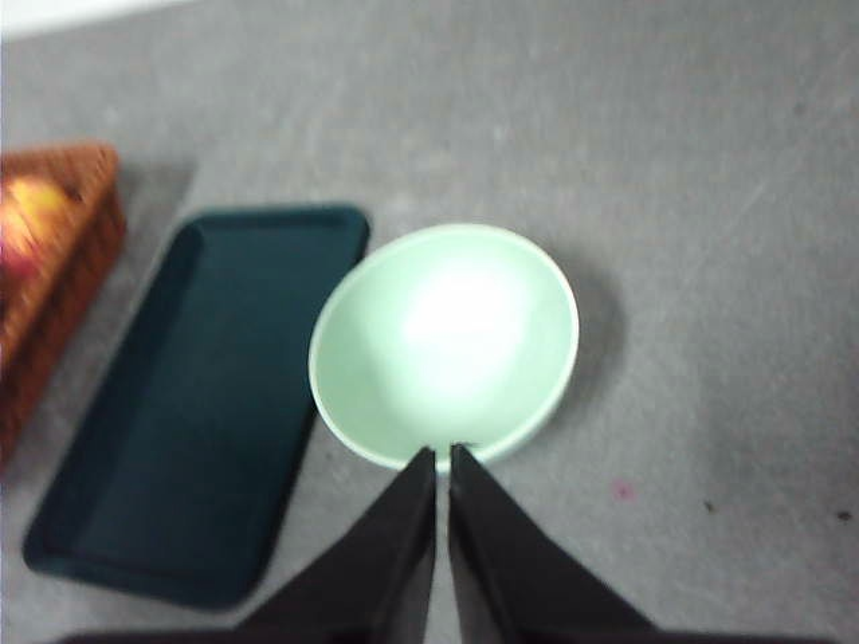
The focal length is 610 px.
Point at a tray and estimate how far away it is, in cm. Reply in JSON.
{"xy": [163, 506], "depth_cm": 35.2}
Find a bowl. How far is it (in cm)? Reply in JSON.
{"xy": [446, 338], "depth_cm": 36.7}
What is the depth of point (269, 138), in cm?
51.0
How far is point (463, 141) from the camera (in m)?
0.442
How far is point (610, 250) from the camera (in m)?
0.361
